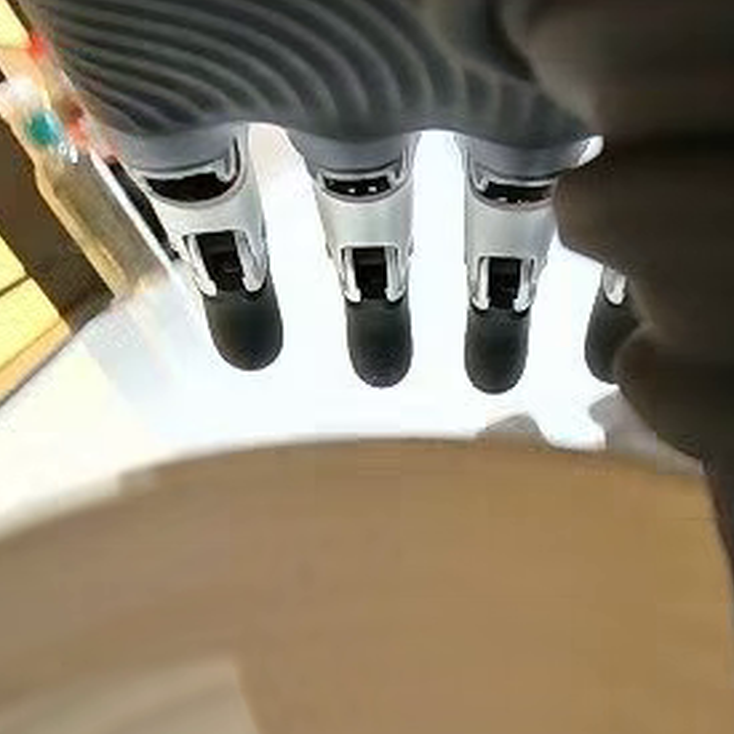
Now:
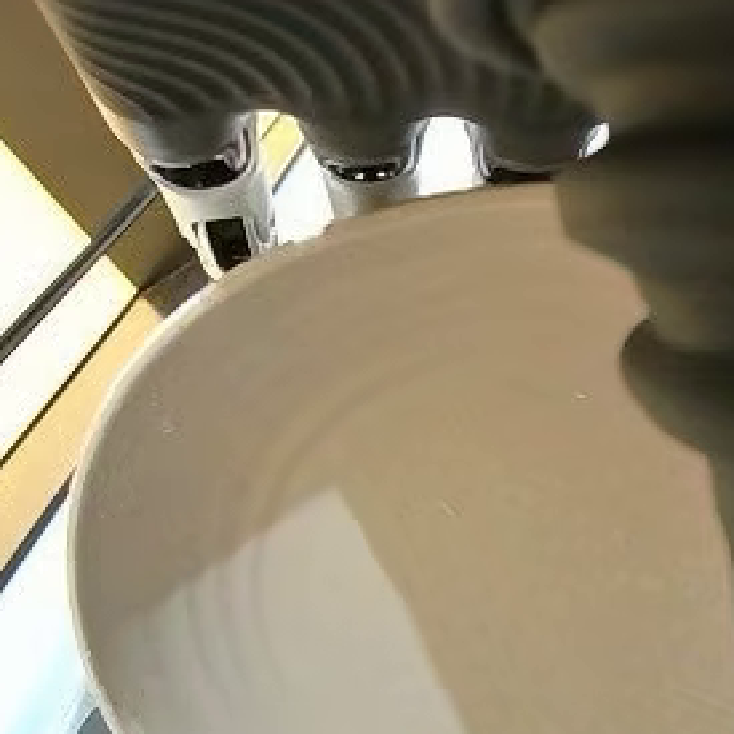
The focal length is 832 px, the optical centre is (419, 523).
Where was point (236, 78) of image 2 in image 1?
on the gripper
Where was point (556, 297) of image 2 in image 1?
out of view
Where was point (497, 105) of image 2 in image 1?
on the gripper
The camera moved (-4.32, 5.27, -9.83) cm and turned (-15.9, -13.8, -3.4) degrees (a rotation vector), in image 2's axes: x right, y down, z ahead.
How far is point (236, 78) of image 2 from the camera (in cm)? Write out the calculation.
Match in image 1: it moves with the camera, so can't triangulate
Estimated depth ≈ 8.8 cm
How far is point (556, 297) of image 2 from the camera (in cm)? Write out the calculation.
Match in image 1: out of view, so can't triangulate
Estimated depth ≈ 14.1 cm
